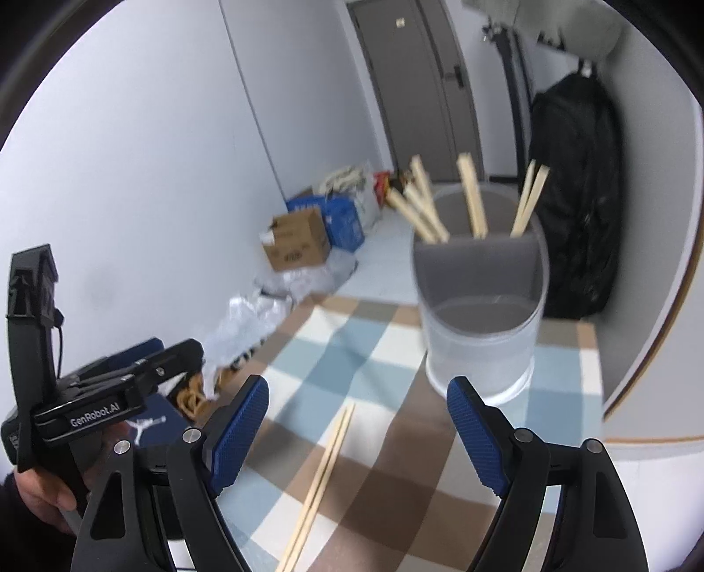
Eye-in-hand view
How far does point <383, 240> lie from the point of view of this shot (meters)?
Roughly 1.528 m.
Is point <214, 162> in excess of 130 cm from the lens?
No.
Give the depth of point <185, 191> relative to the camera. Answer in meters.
That's 0.842 m.
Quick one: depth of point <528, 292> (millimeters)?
206 mm from the camera.
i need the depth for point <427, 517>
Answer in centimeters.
The camera is 16.4 cm from point <427, 517>.
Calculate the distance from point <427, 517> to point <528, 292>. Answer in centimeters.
Best guess: 21.0 cm.
